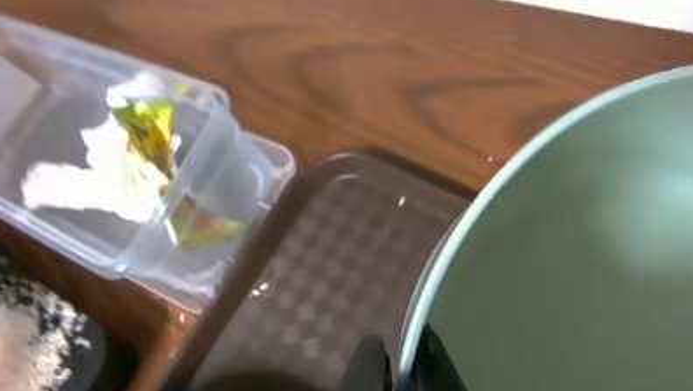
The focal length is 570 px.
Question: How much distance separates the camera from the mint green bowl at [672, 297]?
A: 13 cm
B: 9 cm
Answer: A

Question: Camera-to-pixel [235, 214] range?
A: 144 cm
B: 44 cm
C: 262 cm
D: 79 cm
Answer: B

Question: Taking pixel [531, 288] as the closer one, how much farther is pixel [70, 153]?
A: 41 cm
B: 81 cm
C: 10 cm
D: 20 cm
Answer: A

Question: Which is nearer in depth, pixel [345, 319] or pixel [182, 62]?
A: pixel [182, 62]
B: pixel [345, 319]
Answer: B

